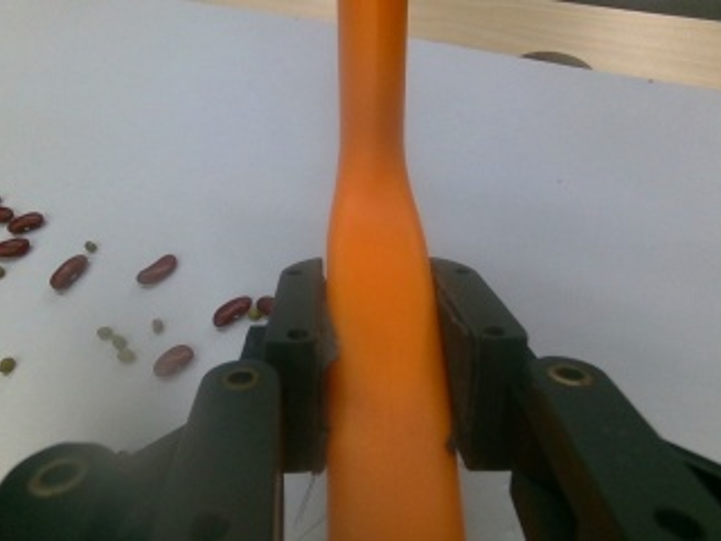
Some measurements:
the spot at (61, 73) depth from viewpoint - 282 mm
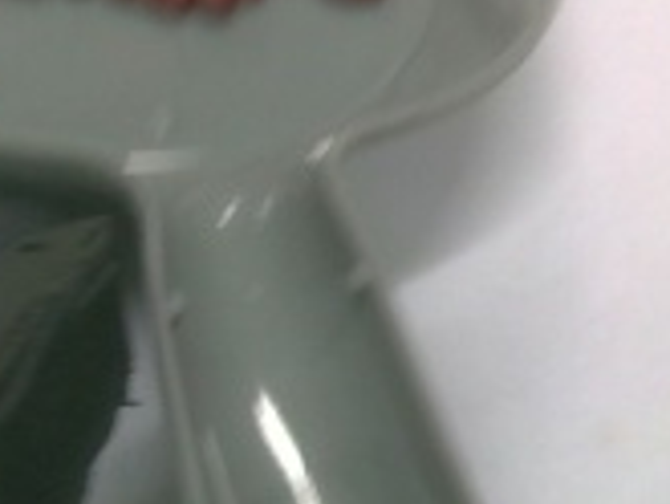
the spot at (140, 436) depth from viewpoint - 115 mm
